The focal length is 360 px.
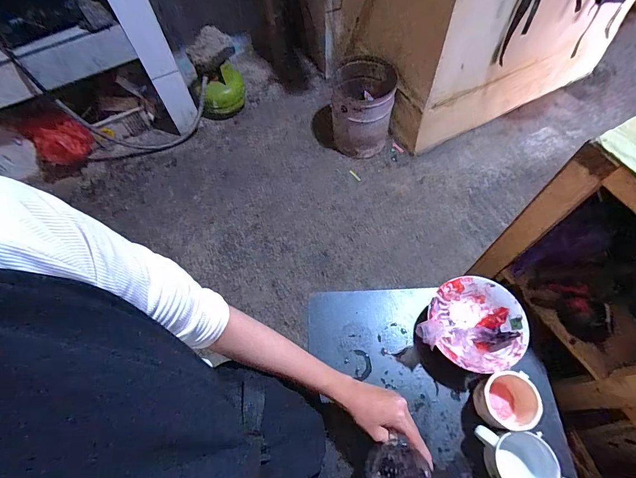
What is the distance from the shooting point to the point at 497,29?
1.393 m

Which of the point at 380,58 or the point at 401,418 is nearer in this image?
the point at 401,418

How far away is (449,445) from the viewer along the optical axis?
0.556m

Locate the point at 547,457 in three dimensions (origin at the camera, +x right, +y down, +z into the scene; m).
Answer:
(0.320, 0.305, 0.498)

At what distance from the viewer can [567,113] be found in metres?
1.873

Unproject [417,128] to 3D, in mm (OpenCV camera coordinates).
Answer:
(461, -515, 1657)

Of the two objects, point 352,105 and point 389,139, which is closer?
point 352,105

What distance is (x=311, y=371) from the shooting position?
476 millimetres

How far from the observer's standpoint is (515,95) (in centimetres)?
177.2

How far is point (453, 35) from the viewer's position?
1346 millimetres

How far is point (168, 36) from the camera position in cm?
176.3

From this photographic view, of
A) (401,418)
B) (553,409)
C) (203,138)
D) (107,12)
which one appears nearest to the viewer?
(401,418)

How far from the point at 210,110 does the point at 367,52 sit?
2.796 feet

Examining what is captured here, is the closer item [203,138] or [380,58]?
[380,58]

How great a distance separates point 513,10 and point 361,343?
4.674 ft

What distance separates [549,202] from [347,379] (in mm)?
399

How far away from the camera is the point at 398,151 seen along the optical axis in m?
1.723

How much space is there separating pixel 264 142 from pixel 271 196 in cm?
34.7

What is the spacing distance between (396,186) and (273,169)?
613 mm

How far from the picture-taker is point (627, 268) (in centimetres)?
61.1

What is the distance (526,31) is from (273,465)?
1693mm

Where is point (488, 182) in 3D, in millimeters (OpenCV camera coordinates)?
(782, -257, 1630)

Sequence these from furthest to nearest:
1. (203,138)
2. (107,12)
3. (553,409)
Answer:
(203,138)
(107,12)
(553,409)
